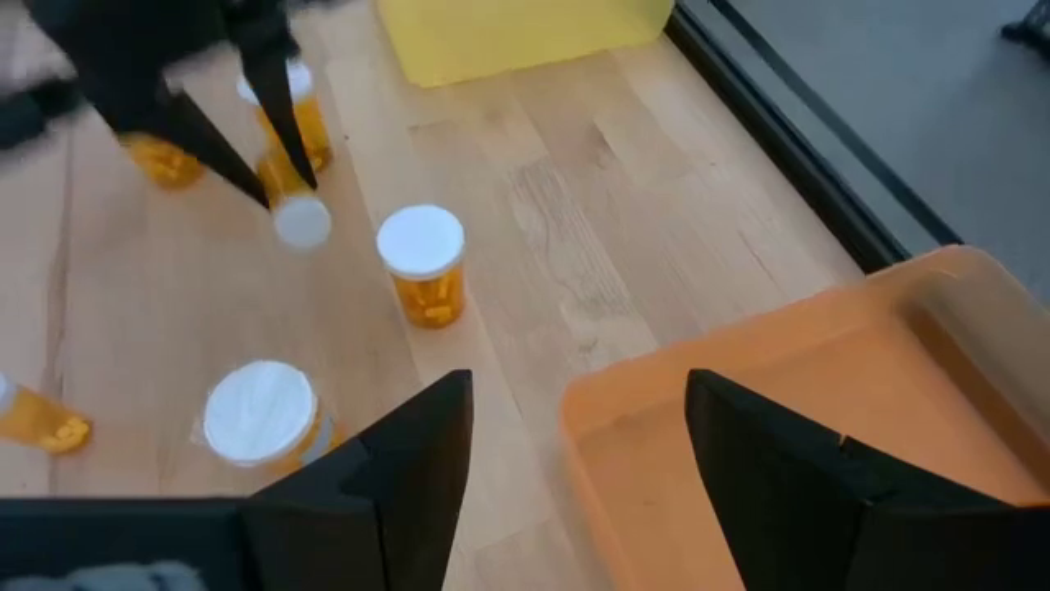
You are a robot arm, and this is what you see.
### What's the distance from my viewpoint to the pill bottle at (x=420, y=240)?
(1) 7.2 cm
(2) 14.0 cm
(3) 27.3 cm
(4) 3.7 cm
3

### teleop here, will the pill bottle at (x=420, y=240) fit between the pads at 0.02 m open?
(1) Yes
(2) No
2

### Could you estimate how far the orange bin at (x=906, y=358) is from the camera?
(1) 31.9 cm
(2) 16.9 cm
1

